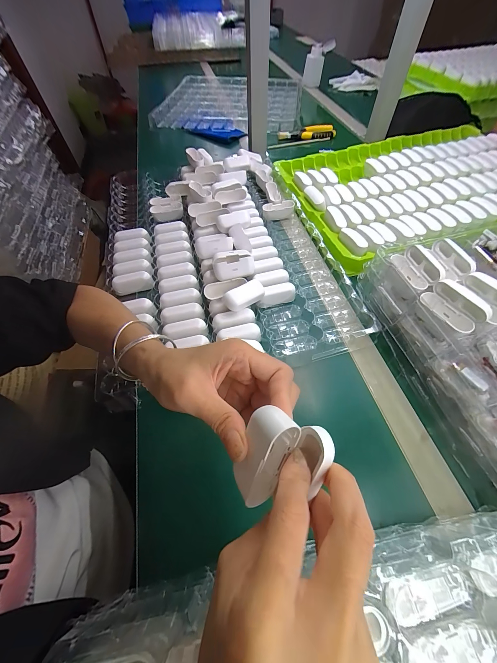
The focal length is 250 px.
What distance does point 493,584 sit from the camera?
177mm

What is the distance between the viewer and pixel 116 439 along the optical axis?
0.521 metres

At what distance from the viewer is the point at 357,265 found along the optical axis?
0.439 meters

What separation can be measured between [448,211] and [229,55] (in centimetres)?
151.9

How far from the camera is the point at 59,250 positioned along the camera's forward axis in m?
0.881

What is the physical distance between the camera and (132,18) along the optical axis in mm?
1512

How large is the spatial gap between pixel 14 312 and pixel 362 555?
0.336 metres

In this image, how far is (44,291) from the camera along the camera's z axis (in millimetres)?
293

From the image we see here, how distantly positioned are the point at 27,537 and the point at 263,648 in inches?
9.85

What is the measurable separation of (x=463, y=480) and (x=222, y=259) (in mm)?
418

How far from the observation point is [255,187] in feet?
1.944

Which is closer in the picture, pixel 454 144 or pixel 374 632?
pixel 374 632

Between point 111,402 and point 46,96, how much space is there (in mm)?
2688

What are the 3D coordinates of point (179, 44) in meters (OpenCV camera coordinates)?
(-0.344, -1.431, 1.316)

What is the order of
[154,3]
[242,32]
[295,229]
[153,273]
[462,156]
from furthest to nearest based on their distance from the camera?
[154,3]
[242,32]
[462,156]
[295,229]
[153,273]

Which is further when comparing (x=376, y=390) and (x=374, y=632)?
(x=376, y=390)

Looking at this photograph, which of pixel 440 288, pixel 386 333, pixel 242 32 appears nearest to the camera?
pixel 440 288

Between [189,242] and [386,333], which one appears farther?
[189,242]

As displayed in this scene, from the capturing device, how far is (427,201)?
1.656ft

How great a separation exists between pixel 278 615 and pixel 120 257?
1.617 ft

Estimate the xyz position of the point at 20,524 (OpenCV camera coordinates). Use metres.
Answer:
(-0.193, 0.164, 0.211)

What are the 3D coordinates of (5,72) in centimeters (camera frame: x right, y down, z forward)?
(-69.4, -73.6, 75.1)

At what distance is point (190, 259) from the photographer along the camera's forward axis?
44.9 centimetres
